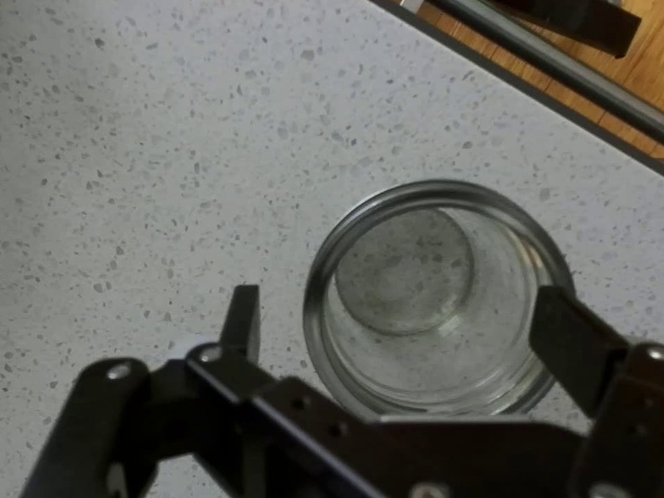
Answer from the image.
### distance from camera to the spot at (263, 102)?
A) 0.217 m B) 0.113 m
A

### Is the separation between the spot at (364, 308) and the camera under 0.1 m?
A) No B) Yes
A

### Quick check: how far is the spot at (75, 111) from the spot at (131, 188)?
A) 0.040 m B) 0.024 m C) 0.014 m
A

